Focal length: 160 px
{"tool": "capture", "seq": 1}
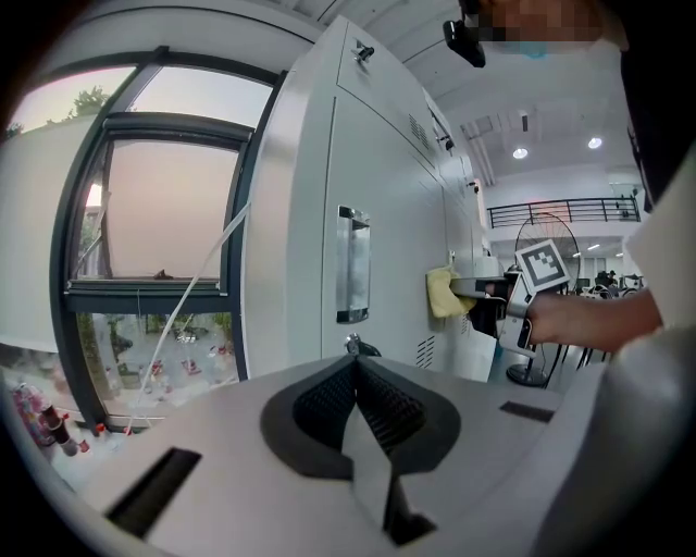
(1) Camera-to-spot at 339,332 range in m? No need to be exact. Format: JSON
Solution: {"answer_m": 0.15}
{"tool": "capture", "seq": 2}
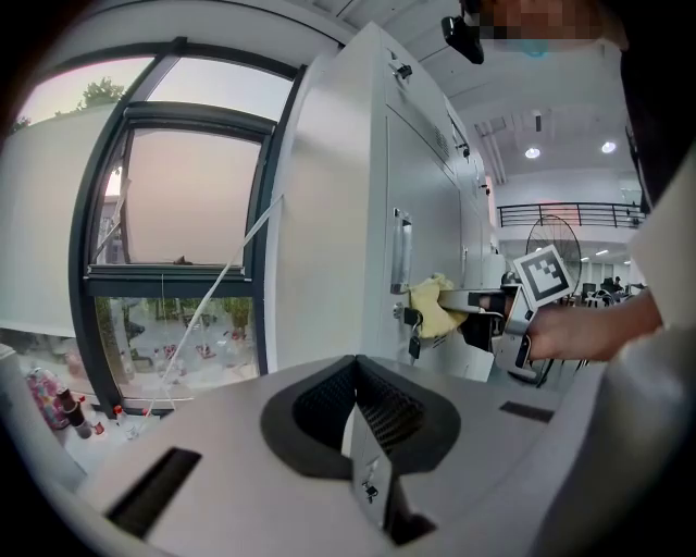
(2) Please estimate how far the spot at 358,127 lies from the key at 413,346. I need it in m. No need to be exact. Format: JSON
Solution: {"answer_m": 0.31}
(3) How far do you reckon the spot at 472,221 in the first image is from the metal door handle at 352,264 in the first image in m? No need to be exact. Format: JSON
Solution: {"answer_m": 0.64}
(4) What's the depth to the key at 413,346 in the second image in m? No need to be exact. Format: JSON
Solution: {"answer_m": 0.20}
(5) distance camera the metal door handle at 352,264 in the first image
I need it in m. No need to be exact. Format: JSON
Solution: {"answer_m": 0.15}
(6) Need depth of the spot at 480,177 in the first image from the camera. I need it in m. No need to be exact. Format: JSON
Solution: {"answer_m": 4.32}
